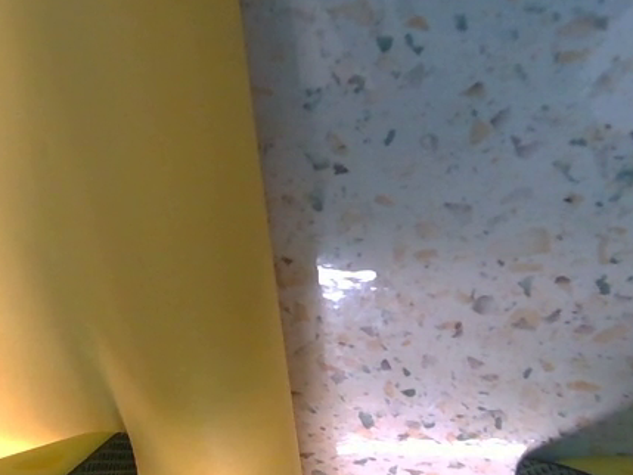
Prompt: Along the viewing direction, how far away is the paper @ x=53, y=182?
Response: It's 0.076 meters away.

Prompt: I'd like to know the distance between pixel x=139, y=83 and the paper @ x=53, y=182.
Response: approx 0.020 meters

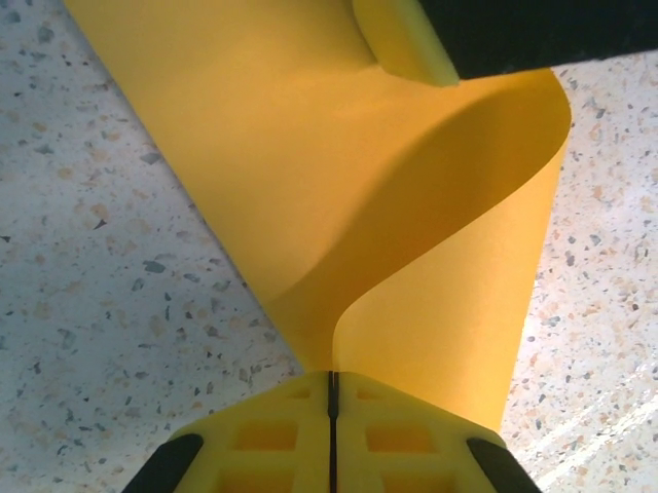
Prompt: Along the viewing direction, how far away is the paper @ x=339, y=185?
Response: It's 0.101 meters away.

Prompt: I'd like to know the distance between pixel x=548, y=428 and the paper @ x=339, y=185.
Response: approx 0.097 meters

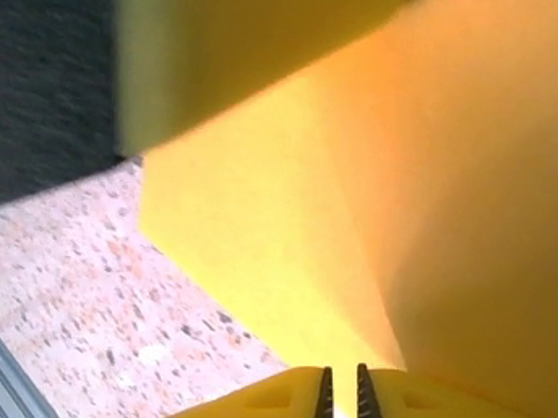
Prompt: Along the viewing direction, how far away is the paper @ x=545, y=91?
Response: It's 0.068 meters away.

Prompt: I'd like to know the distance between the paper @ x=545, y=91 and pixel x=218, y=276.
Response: approx 0.080 meters

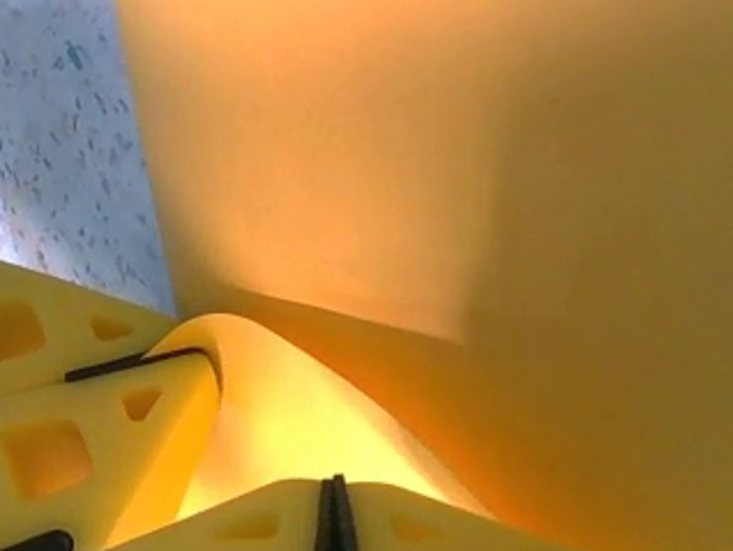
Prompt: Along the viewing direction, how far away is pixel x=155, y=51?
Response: It's 0.123 meters away.

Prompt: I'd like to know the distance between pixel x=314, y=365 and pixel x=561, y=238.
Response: approx 0.044 meters

